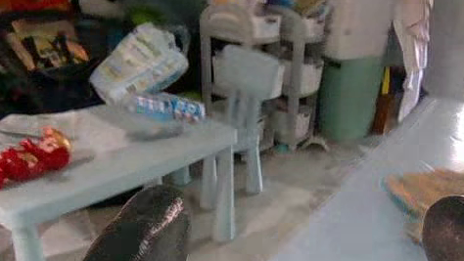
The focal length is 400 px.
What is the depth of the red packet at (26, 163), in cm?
91.3
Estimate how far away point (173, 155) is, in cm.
108.9
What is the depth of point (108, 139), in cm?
112.8
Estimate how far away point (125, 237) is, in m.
0.07
